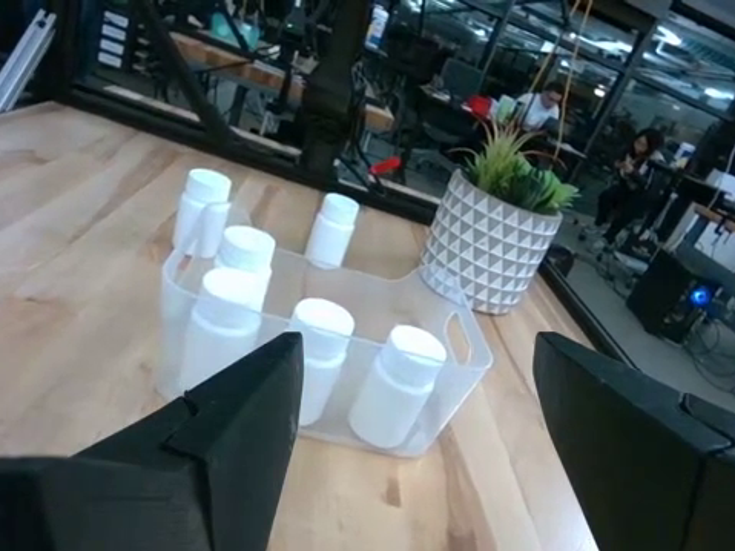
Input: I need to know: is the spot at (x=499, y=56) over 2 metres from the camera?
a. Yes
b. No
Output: a.
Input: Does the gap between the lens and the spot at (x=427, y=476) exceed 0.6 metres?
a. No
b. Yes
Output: a.
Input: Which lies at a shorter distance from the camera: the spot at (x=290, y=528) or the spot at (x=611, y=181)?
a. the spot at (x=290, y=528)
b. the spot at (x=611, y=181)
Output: a.
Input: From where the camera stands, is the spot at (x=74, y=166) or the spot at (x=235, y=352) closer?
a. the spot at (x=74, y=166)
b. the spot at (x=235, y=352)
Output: b.
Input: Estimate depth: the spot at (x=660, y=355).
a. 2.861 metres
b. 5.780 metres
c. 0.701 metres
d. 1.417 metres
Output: a.
